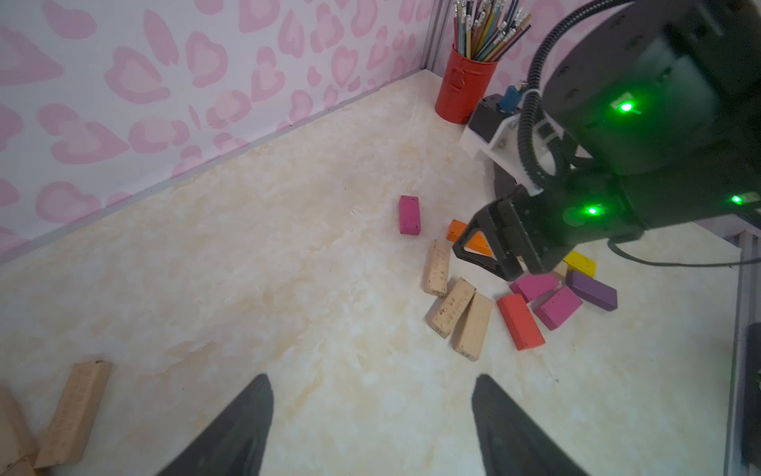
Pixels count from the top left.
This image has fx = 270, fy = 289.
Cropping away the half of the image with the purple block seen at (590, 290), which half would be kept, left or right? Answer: left
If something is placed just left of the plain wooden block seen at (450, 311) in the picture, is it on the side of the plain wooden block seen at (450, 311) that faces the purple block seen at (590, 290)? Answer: no
